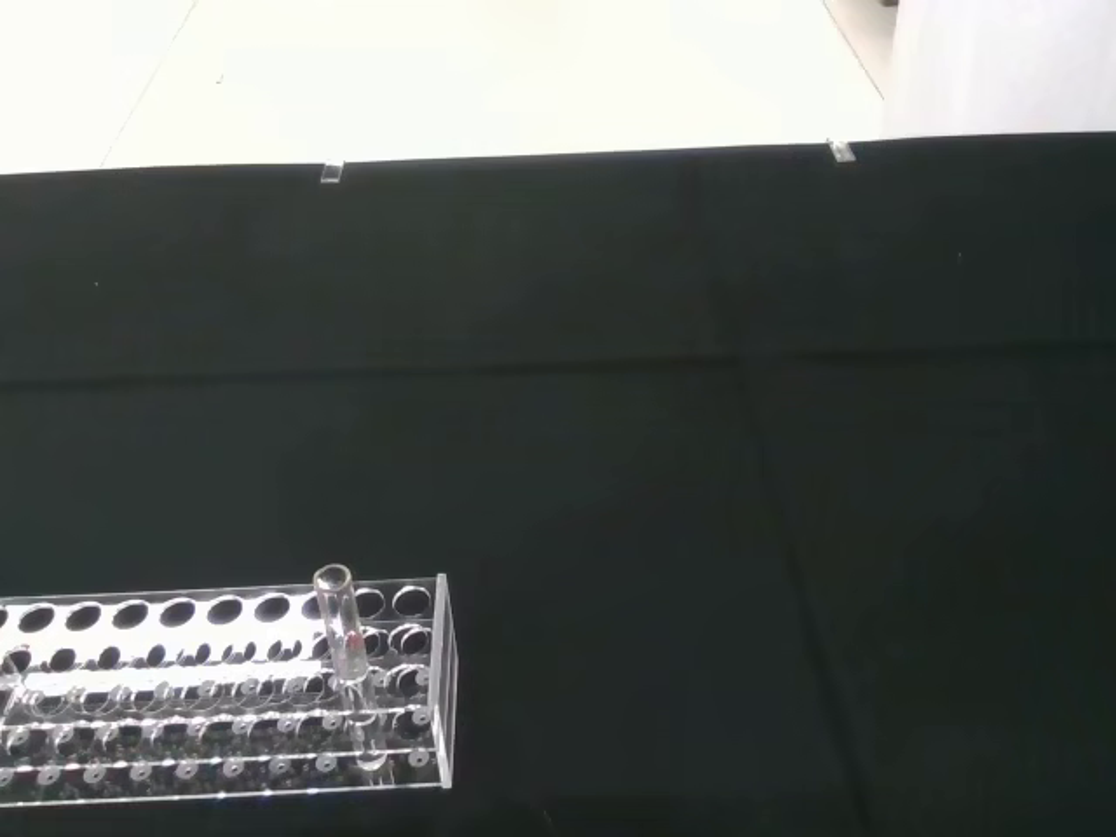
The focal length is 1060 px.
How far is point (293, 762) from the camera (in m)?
0.554
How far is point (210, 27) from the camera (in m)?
2.712
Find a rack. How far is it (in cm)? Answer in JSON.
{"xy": [157, 700], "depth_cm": 53.5}
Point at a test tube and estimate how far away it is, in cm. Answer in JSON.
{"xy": [340, 632], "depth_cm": 48.7}
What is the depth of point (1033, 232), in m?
0.931
